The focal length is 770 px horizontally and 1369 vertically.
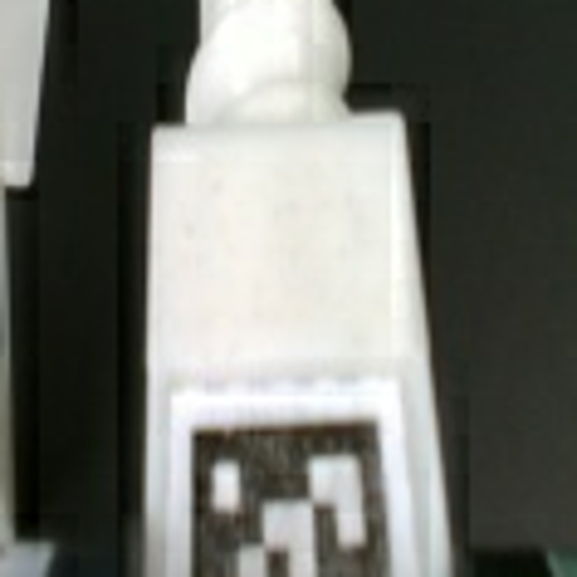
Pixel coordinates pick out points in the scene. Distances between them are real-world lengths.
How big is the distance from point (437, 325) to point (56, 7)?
10.3cm

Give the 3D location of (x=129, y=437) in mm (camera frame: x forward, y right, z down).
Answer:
(162, -33, 18)

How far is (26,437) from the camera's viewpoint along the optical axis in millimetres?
158

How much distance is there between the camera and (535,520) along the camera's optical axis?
0.558ft

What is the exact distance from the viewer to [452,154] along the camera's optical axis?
0.636 ft

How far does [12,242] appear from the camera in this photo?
0.170 meters

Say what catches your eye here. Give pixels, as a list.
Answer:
- leg [286, 290]

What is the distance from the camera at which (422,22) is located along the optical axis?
20.5 cm

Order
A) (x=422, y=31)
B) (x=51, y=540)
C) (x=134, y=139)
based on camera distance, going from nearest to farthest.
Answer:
1. (x=51, y=540)
2. (x=134, y=139)
3. (x=422, y=31)

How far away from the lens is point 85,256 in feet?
0.563

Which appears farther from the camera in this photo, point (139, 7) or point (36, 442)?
point (139, 7)

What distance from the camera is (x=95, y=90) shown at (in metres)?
0.184

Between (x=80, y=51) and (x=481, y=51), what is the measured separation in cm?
10.4

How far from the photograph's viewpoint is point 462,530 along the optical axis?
16.7 cm

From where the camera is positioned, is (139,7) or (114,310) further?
(139,7)

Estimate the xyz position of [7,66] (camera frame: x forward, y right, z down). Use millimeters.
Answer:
(181, -68, -30)

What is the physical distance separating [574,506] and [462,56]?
0.070 metres

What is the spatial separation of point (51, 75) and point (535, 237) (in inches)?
4.70
